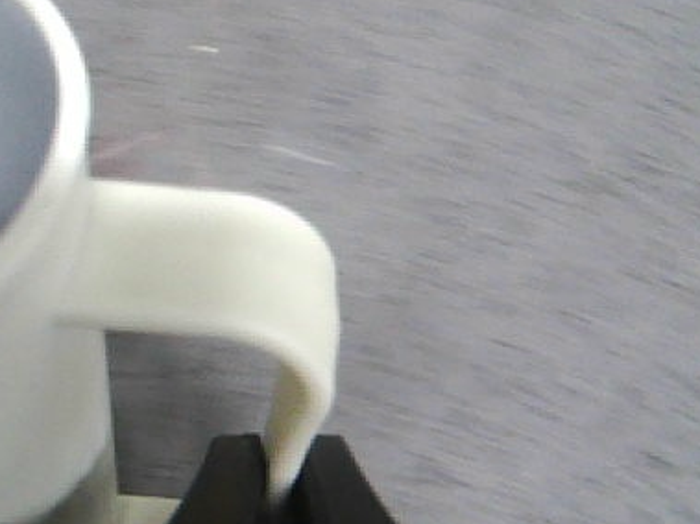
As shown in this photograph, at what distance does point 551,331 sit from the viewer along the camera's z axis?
0.664 ft

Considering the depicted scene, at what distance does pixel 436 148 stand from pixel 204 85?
61 mm

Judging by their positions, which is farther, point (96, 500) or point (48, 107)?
point (96, 500)

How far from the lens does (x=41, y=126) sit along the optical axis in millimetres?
108

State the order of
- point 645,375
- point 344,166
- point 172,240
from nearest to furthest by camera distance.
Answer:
point 172,240
point 645,375
point 344,166

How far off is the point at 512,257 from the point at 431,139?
0.039m

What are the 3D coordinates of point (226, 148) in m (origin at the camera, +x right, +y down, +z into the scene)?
(-0.030, -0.027, 0.217)

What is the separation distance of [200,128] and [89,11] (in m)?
0.050

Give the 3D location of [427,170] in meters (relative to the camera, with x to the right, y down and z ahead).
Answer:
(0.019, -0.022, 0.225)

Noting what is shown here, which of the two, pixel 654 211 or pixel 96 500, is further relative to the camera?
pixel 654 211

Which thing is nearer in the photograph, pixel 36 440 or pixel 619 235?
pixel 36 440

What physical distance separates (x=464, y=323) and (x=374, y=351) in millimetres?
22

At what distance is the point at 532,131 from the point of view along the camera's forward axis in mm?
239

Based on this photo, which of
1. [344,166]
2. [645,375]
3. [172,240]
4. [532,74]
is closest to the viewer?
[172,240]

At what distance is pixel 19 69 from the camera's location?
106mm

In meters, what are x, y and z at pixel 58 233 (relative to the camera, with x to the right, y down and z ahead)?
(-0.028, -0.003, 0.085)

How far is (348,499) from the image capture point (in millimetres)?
94

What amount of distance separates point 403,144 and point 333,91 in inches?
0.94

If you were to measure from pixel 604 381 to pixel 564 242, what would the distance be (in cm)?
3.7

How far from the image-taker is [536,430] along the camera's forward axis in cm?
18.7

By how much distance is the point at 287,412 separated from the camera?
0.338 ft

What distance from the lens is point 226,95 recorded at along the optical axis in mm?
228

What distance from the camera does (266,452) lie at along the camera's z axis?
106 mm
